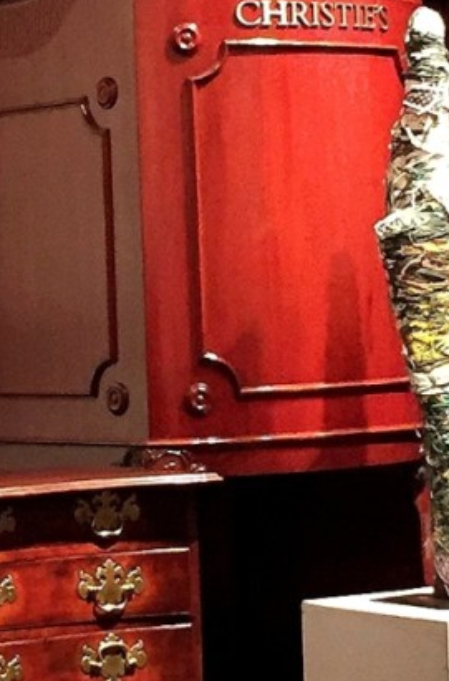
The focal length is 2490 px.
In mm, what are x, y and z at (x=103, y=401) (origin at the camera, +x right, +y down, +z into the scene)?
(-195, 99, 4029)

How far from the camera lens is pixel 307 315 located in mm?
4033

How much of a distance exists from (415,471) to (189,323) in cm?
67

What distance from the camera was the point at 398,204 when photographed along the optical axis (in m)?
3.99

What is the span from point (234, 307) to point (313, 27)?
0.48 m

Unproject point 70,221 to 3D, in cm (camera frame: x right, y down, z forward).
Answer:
(-25, -20, 409)

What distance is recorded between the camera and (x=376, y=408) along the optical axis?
13.6ft

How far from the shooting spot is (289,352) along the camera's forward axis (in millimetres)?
4016

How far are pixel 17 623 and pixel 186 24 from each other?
1000 mm

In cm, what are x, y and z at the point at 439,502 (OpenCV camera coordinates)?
(35, 26, 406)

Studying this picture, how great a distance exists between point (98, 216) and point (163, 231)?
0.49 ft

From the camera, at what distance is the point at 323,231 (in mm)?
4064

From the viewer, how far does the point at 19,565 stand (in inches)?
142

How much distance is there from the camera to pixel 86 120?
159 inches

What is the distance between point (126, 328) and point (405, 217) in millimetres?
477

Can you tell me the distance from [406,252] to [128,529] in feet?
2.16

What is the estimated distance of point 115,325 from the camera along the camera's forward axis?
4.00 m

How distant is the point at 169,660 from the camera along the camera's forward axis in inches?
147
